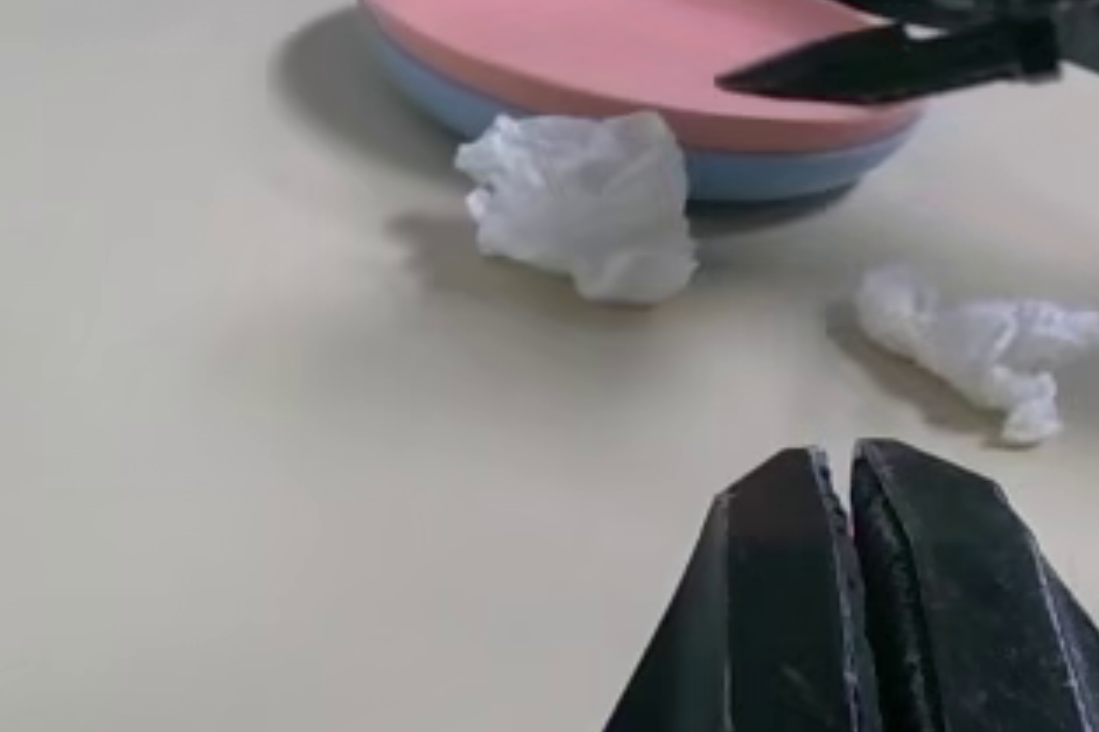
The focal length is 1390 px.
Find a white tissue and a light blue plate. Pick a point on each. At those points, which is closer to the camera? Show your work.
White tissue: pixel (579, 194), depth: about 35.7 cm
Light blue plate: pixel (726, 176), depth: about 40.8 cm
Depths: 35.7 < 40.8
Closer to the camera: white tissue
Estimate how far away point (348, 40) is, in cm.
47.8
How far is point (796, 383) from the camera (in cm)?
35.2
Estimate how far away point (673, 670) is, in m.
0.071
